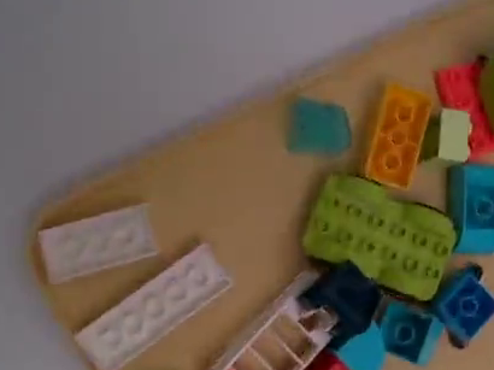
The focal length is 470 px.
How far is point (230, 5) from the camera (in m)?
0.322
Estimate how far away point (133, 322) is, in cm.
29.2
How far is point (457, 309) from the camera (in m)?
0.315
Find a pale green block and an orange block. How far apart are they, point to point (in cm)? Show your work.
Pale green block: pixel (446, 137), depth ≈ 31.3 cm
Orange block: pixel (404, 112), depth ≈ 31.8 cm
Gap across the image ≈ 3.2 cm
Depth gap = 31.8 - 31.3 = 0.5 cm
Straight-line distance = √(gap across the image² + depth gap²) = √(3.2² + 0.5²) = 3.2 cm
